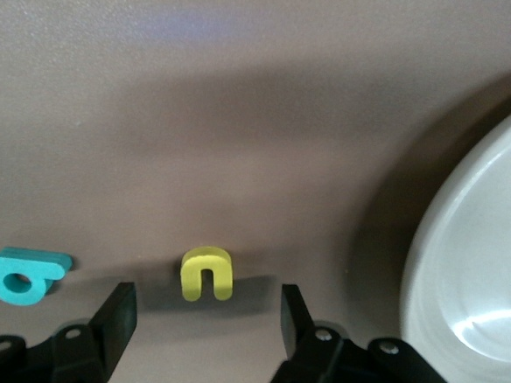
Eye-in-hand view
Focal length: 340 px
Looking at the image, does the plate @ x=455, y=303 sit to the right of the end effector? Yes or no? Yes
